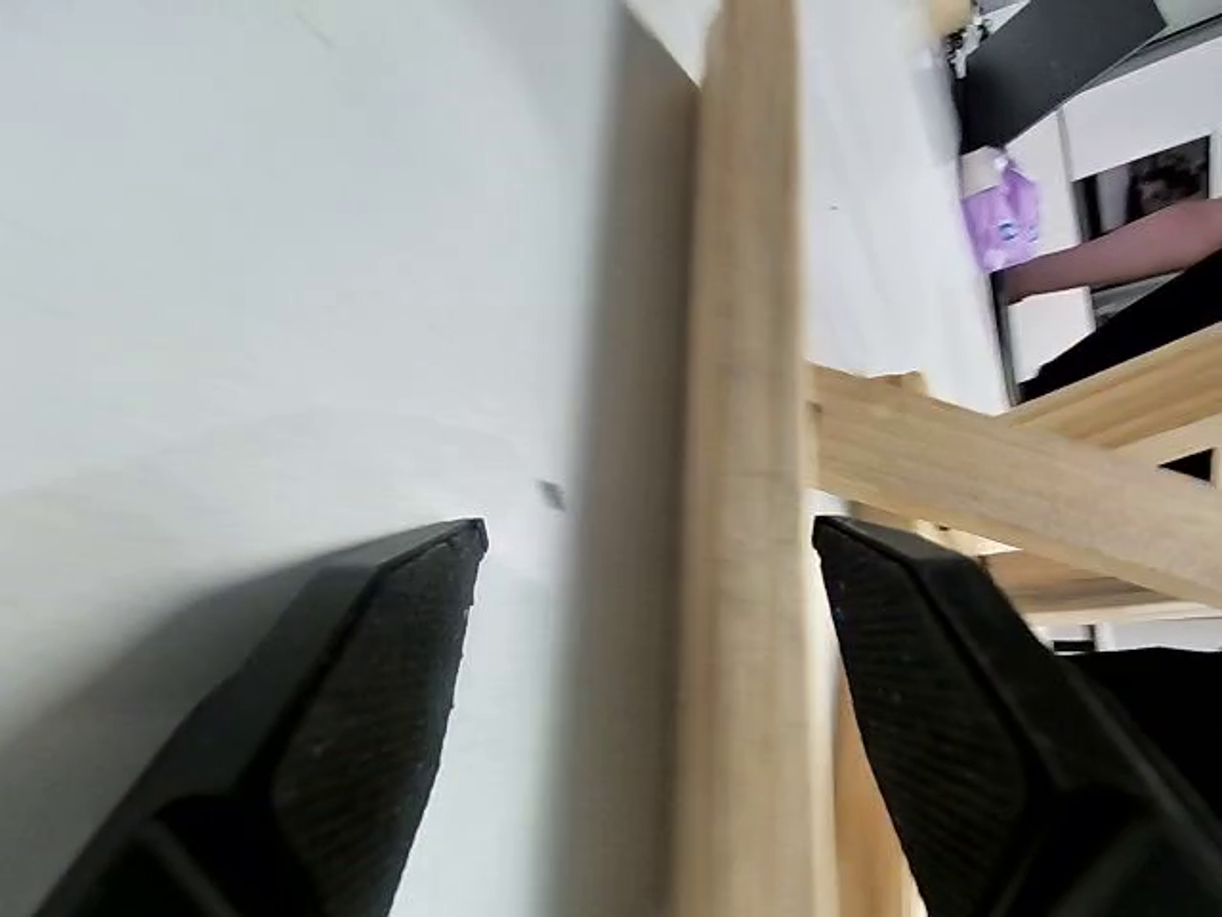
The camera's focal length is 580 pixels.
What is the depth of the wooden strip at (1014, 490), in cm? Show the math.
Real span ≈ 3.2 cm
Opposite edges: (1000, 540), (1033, 430)
Span in pixels = √((1033 - 1000)² + (540 - 430)²) = 115 px
Depth = focal length × real span / span in pixels = 580 × 3.2 / 115 = 16.1 cm
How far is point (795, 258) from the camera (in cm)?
12.9
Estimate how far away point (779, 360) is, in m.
0.120
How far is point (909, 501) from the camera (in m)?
0.156
